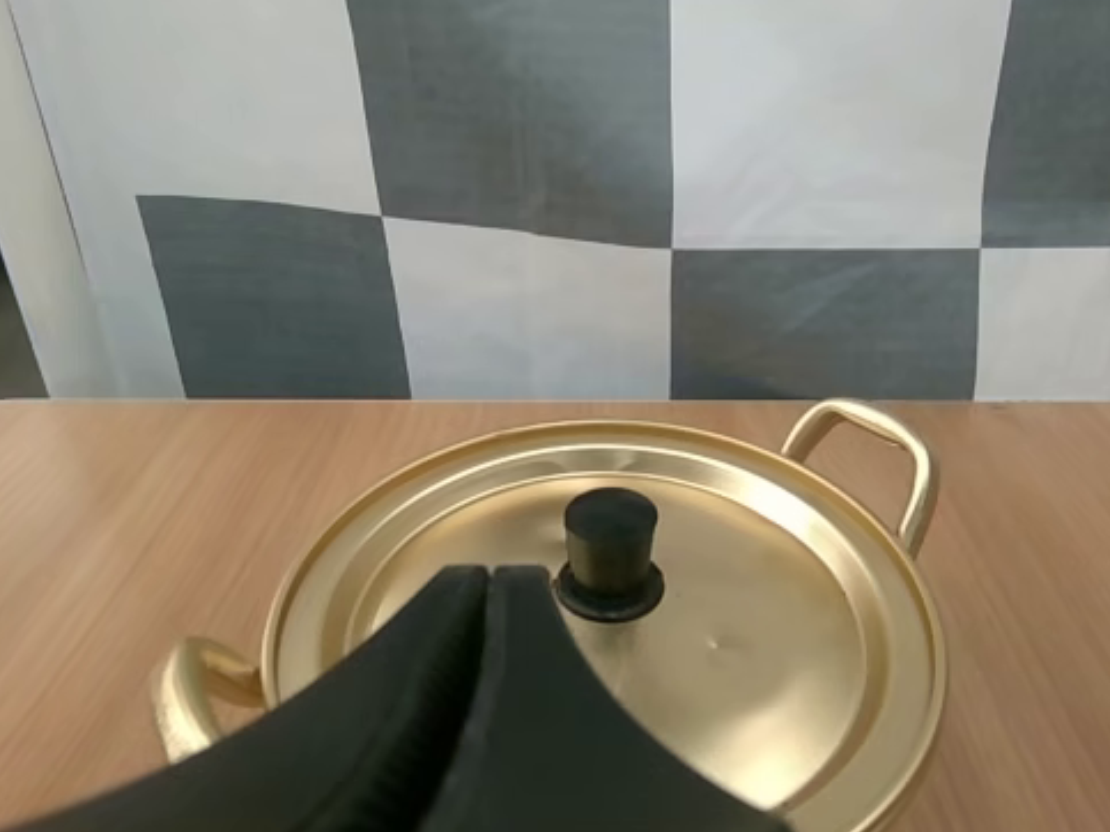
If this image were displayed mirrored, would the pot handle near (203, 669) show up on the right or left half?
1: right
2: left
1
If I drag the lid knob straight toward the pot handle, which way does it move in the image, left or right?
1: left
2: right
1
